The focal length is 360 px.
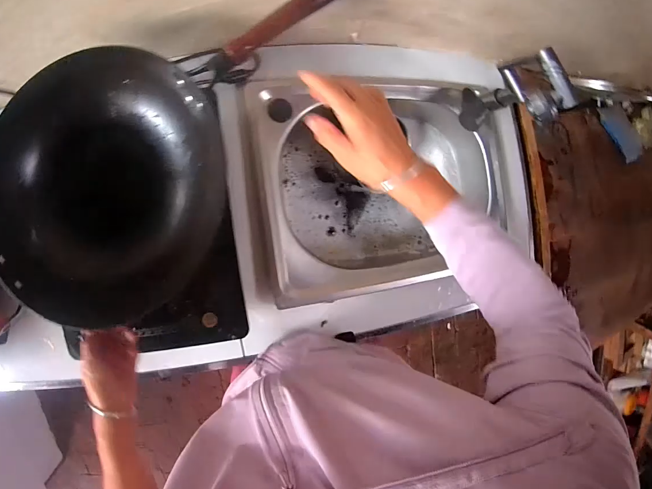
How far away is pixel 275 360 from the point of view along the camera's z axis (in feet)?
1.72

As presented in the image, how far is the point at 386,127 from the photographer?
0.30 m

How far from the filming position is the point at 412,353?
134.7 centimetres

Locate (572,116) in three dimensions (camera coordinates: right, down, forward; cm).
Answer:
(63.8, -33.0, 70.5)

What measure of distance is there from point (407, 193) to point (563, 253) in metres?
0.64

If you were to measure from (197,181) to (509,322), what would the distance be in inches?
15.24

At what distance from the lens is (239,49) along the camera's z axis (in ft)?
1.10

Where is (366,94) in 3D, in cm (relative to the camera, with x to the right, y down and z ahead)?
(4.0, -14.3, 31.6)

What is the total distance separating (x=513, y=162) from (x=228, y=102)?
0.56 meters

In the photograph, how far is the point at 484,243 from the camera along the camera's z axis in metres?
0.29

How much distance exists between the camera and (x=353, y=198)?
660mm

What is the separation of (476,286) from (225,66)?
34.4 centimetres

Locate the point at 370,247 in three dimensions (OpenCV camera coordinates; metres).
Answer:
(0.084, 0.006, 0.670)

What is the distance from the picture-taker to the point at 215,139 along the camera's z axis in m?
0.44

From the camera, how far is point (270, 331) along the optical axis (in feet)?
1.71

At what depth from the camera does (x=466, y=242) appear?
30.0 centimetres
